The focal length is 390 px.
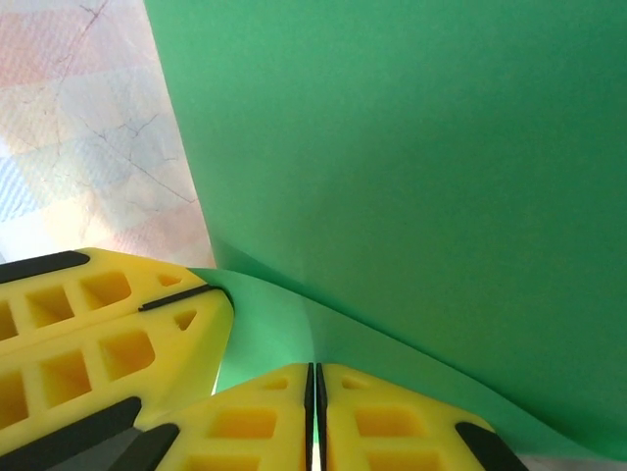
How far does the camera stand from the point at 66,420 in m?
0.07

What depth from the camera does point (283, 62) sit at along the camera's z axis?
0.06 metres

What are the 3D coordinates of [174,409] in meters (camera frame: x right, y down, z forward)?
(-0.029, 0.037, 0.082)

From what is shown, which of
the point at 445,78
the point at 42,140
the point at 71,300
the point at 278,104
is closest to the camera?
the point at 445,78

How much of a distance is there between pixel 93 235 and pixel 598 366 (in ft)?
0.65

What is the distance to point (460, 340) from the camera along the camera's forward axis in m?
0.06

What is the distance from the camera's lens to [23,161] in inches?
8.40

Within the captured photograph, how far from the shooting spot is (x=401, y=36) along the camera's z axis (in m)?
0.05

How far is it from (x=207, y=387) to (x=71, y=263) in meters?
0.05

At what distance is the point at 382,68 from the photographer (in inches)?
2.03

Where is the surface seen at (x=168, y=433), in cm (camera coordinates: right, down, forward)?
(-2.2, 3.1, 6.0)

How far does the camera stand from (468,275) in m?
0.06

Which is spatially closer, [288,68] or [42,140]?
[288,68]

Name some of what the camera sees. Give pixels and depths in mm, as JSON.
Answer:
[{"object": "paper", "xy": [421, 158], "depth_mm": 54}]

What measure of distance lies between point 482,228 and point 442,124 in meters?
0.01

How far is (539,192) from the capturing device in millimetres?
46

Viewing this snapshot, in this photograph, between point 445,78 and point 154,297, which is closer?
point 445,78

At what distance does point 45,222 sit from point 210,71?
0.23 meters
